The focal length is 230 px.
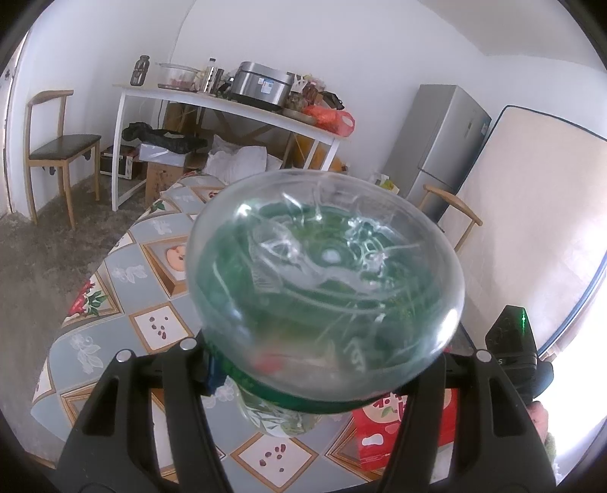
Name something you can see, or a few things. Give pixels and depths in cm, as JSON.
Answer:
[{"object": "fridge", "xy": [436, 148], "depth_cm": 165.1}, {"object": "table", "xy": [152, 326], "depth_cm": 23.6}, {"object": "bottle", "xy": [326, 288], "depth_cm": 7.3}]

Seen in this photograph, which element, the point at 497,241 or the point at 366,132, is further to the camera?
the point at 366,132

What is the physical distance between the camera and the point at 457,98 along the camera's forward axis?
1.392 metres

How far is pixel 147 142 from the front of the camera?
3.230 feet

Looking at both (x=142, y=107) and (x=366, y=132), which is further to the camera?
(x=366, y=132)

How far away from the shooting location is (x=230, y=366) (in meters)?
0.069

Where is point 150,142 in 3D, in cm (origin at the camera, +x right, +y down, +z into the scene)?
(-84.2, -54.2, 98.5)

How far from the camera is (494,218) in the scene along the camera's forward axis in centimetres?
131.8

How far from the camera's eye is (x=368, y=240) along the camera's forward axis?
9.2 cm

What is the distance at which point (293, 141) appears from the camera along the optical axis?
5.612 feet

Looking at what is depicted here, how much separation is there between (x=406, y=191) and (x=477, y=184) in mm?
674

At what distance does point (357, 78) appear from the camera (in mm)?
1816

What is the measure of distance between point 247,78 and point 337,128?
1.720 feet

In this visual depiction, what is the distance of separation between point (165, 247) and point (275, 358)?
38.6cm

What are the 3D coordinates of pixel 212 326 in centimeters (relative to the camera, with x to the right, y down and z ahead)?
(-3.1, 2.8, 7.0)

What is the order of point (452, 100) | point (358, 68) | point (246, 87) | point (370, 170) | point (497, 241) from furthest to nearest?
point (370, 170) → point (358, 68) → point (452, 100) → point (497, 241) → point (246, 87)

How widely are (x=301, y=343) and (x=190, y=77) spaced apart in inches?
56.38

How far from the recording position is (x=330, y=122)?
108.2 cm
